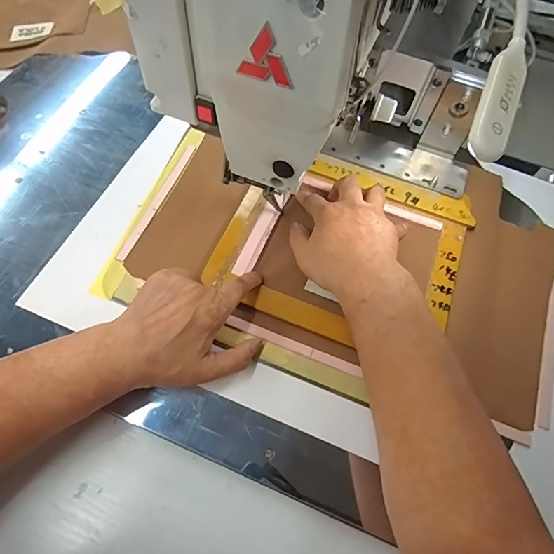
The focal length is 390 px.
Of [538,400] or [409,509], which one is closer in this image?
[409,509]

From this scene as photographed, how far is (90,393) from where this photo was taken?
0.951ft

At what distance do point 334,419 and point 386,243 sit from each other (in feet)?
0.555

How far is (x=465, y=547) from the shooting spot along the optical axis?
227 mm

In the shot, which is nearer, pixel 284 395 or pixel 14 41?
pixel 284 395

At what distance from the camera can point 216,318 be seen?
0.321 meters

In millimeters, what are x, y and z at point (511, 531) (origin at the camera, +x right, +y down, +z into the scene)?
(134, 145, 224)

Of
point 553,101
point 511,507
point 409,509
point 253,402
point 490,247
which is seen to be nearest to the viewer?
point 511,507

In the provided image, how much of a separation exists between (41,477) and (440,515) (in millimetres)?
309

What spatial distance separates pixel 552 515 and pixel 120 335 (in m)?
0.375

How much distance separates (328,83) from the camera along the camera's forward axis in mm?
237

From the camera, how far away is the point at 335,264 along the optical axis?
1.088 ft

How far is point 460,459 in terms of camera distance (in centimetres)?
24.4

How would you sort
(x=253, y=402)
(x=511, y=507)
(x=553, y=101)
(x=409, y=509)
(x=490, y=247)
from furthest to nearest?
1. (x=553, y=101)
2. (x=490, y=247)
3. (x=253, y=402)
4. (x=409, y=509)
5. (x=511, y=507)

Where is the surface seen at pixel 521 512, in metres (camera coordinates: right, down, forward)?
(0.144, 0.139, 0.232)

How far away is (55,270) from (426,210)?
1.293 feet

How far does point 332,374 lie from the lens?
0.360 metres

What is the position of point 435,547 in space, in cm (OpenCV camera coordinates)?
(9.6, 16.4, 23.9)

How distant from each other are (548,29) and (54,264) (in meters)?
0.676

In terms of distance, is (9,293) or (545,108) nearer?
(9,293)

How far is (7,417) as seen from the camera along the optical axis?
271mm

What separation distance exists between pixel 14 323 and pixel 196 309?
0.614 ft

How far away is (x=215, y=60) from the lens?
0.256 metres
